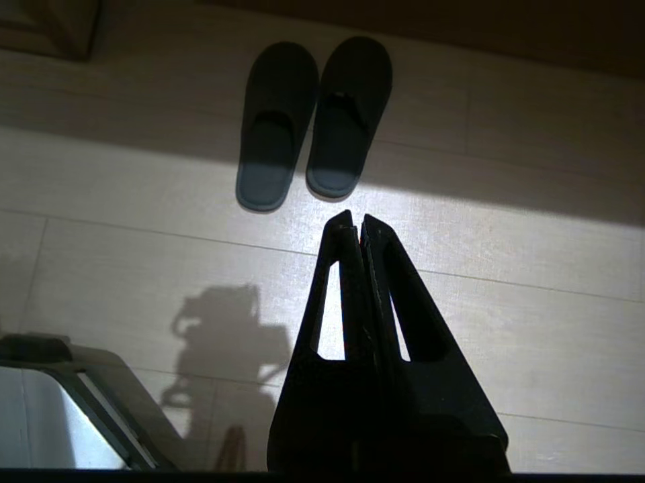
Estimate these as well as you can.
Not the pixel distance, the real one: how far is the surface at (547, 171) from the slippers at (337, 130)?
~34.8 cm.
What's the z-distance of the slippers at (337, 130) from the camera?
~65.9 cm.
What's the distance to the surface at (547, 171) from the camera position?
~69.9 cm.
